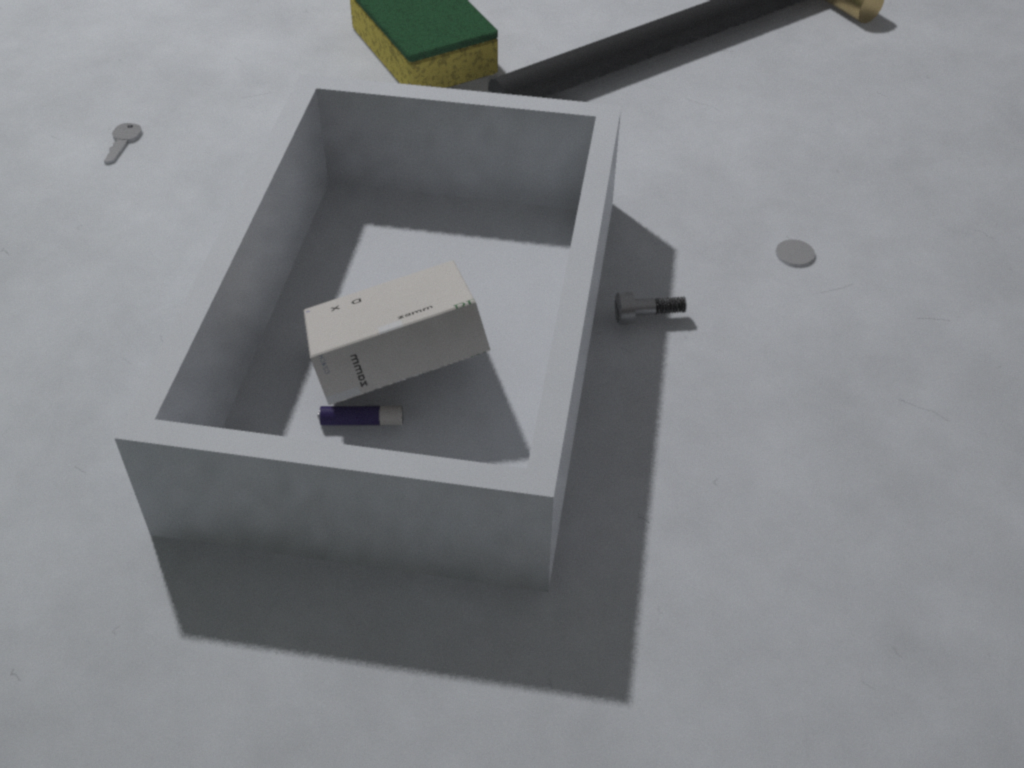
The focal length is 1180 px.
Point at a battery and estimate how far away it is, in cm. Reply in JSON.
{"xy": [360, 415], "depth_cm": 62.6}
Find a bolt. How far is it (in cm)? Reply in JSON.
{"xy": [645, 306], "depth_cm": 68.3}
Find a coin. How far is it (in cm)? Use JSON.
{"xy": [795, 253], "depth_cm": 73.3}
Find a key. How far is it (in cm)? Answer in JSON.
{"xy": [122, 139], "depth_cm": 80.7}
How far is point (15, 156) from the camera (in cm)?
79.7
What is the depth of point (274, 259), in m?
0.68
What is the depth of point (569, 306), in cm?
59.3
